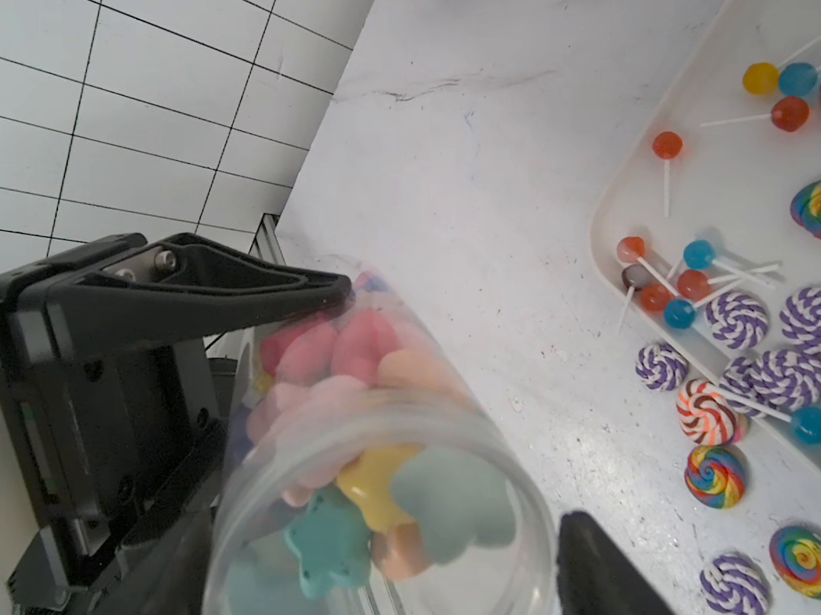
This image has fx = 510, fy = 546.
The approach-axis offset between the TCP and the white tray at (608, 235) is 21.7 cm.
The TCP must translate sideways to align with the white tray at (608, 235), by 13.2 cm to the right.
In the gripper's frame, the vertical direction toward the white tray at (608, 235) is down.
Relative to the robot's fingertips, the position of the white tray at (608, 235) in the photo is higher.
